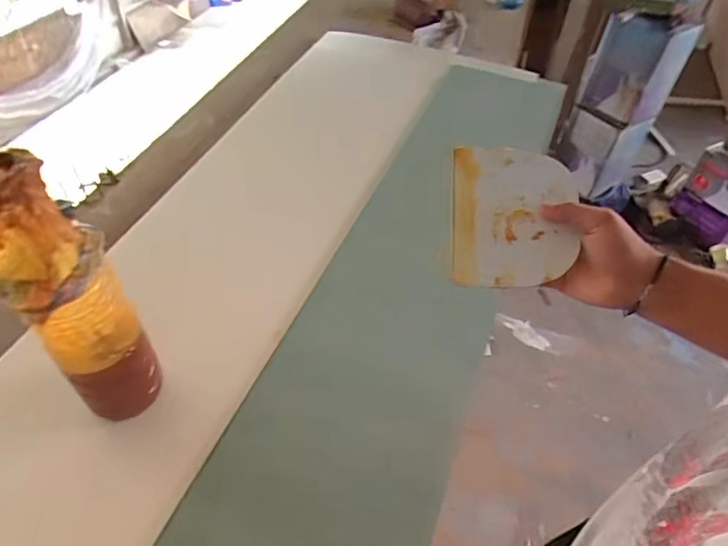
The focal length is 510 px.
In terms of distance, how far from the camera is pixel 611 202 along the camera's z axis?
7.827ft

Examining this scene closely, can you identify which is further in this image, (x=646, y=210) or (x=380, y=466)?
(x=646, y=210)

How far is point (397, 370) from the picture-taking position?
0.649 meters

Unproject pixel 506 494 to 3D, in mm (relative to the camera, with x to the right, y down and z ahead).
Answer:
(381, 597, 1381)

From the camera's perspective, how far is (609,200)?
2370 millimetres

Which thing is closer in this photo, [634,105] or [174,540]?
[174,540]

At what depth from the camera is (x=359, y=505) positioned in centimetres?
51.7

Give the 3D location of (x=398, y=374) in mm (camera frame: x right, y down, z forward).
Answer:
(43, 127, 640)

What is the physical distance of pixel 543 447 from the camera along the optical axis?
1466 mm

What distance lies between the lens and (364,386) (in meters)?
0.613

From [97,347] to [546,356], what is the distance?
4.921ft

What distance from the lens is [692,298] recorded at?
1.461 ft

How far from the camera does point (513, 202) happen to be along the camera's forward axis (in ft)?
1.688

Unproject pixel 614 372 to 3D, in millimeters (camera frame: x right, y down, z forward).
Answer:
(790, 314, 1637)

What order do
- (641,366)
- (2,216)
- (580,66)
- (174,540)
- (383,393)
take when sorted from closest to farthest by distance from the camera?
(2,216) → (174,540) → (383,393) → (641,366) → (580,66)

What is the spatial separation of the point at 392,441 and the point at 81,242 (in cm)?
37.2

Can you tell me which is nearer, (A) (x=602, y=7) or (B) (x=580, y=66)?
(A) (x=602, y=7)

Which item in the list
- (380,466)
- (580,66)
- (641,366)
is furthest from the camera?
(580,66)

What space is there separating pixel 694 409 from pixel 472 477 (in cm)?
69.8

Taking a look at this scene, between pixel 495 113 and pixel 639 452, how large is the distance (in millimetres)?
1009

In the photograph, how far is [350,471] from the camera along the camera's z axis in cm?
53.4

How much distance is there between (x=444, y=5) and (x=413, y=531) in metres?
1.383

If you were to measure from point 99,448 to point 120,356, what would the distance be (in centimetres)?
16.2
